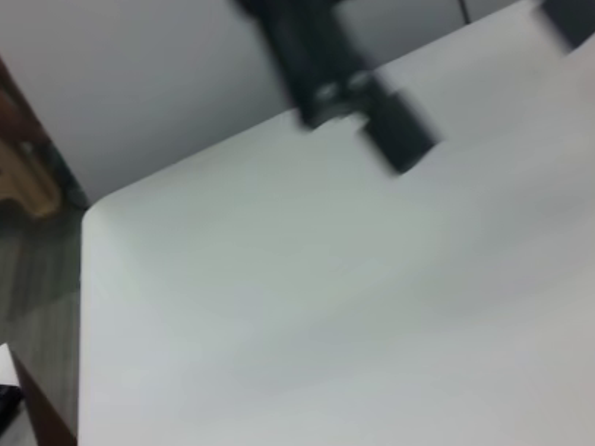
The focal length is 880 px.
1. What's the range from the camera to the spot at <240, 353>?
The depth is 0.533 m.
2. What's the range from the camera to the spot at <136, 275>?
The depth is 0.649 m.
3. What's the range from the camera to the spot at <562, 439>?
The depth is 0.401 m.
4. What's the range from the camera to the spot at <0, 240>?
The depth is 2.641 m.
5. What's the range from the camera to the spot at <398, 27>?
The depth is 0.809 m.
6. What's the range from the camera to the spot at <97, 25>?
The depth is 0.757 m.
